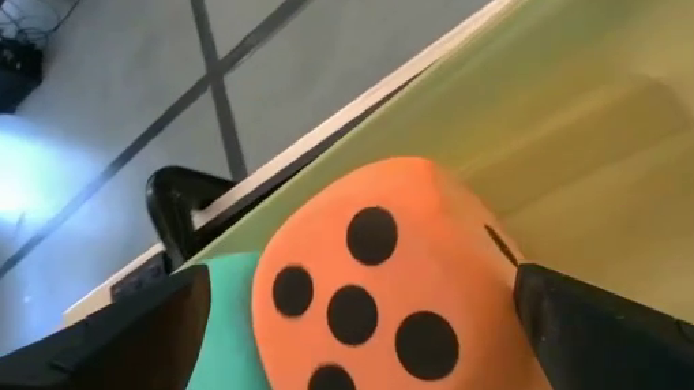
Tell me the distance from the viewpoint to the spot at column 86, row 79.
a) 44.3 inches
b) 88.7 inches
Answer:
b
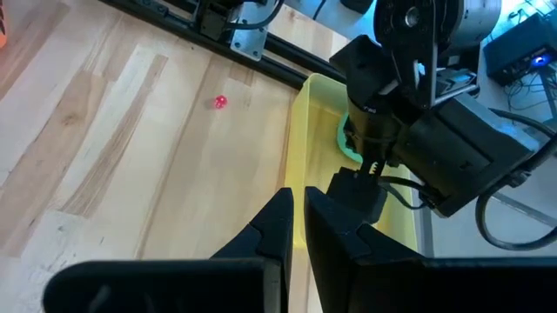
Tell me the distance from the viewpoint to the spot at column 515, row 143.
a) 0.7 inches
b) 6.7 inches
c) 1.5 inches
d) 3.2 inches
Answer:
b
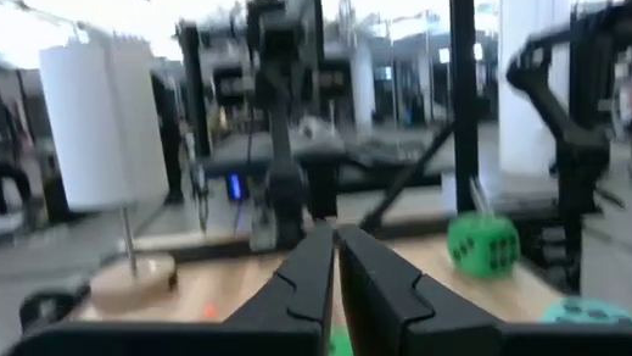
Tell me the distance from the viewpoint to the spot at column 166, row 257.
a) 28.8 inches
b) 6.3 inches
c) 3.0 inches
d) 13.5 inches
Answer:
a
